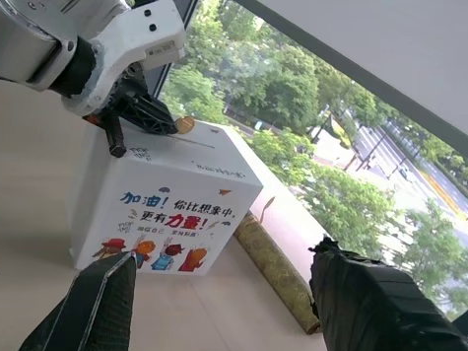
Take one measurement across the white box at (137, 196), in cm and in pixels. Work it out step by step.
True span: about 22.9 cm
Edges: (71, 194), (253, 200)
Span in pixels = sqrt((253 - 71)^2 + (200 - 194)^2) = 182 px
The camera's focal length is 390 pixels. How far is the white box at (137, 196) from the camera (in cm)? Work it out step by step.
Distance = focal length * true span / span in pixels = 390 * 22.9 / 182 = 49.1 cm
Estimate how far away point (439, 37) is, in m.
0.585
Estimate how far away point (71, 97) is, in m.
0.372
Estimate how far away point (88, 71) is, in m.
0.353
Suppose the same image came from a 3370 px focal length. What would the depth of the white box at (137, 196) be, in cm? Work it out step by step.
Distance = focal length * true span / span in pixels = 3370 * 22.9 / 182 = 424.0 cm
